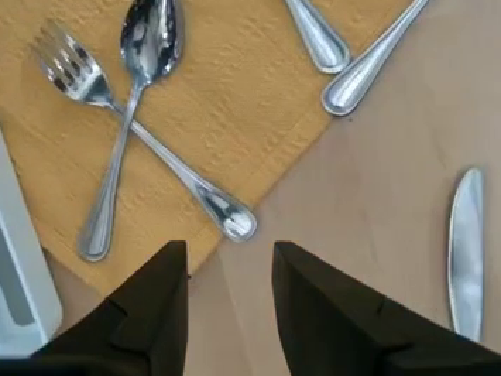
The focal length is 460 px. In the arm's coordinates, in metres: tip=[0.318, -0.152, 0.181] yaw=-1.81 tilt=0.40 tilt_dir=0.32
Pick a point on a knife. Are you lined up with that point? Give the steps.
Knife: pixel (465, 267)
Going straight down, the gripper lands at: (266, 210)
Gap right in the picture: about 0.115 m
Gap up in the picture: about -0.032 m
Picture right, in the arm's axes = (cos(yaw), sin(yaw)) = (cos(-1.81), sin(-1.81)) = (-0.237, -0.972)
Picture up, in the arm's axes = (-sin(yaw), cos(yaw)) = (0.972, -0.237)
Move = gap right * picture right + gap up * picture up = 0.115 * (-0.237, -0.972) + (-0.032) * (0.972, -0.237) = (-0.058, -0.104) m
Target = tip + move = (0.318, -0.152) + (-0.058, -0.104) = (0.260, -0.256) m
Length of the move = sqrt((-0.058)^2 + (-0.104)^2) = 0.119 m
Lined up (within 0.02 m)? 0.119 >= 0.02, so no
